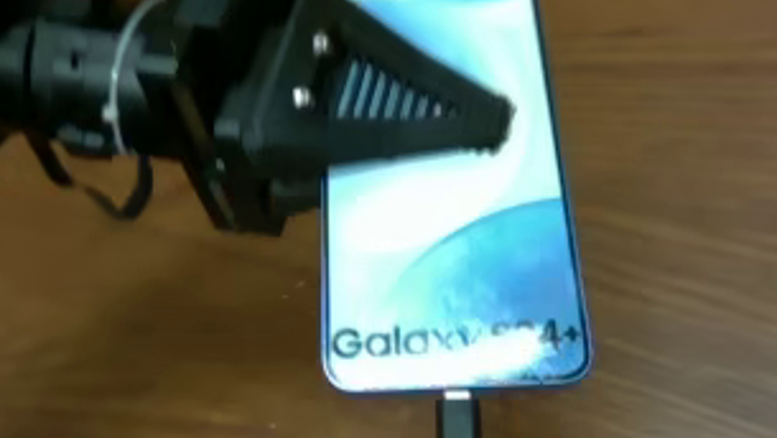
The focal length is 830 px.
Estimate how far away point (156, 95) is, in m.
0.253
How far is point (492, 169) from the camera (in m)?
0.251
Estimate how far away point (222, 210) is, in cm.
28.8
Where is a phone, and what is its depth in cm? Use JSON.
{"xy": [454, 301], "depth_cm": 23.6}
